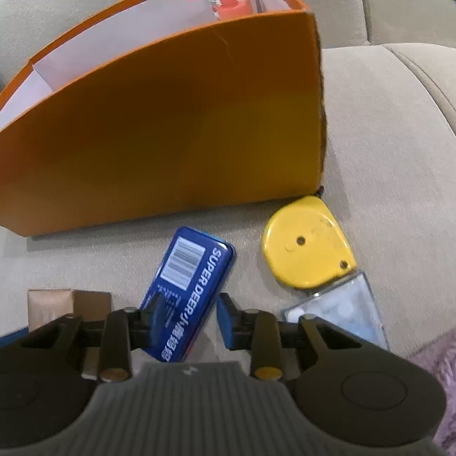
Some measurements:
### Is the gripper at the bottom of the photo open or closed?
Open

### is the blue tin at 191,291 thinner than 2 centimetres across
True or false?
false

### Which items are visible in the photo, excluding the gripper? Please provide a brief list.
Orange box, blue tin, yellow tape measure, clear plastic case, small brown box, purple fluffy fabric

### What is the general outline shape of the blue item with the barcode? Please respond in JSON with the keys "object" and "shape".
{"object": "blue item with barcode", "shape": "rounded rectangle"}

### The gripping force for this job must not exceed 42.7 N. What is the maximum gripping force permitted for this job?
42.7 N

